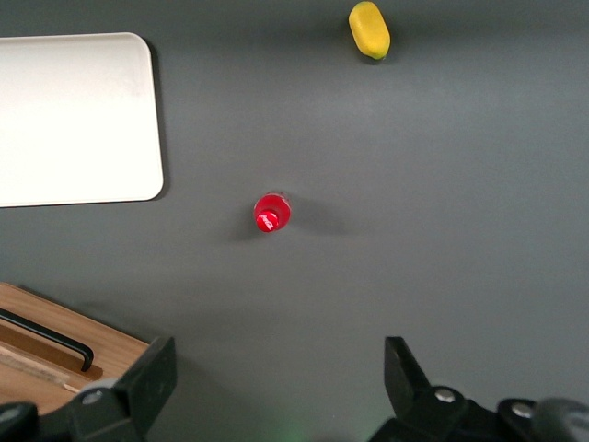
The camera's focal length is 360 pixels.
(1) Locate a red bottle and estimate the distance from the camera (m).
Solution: (273, 212), 0.465 m
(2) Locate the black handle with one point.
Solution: (48, 336)
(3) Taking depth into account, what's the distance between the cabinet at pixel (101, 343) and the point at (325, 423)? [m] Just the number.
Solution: 0.440
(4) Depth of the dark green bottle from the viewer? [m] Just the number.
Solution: dark green bottle not visible
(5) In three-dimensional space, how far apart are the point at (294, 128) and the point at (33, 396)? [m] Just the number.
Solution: 0.533
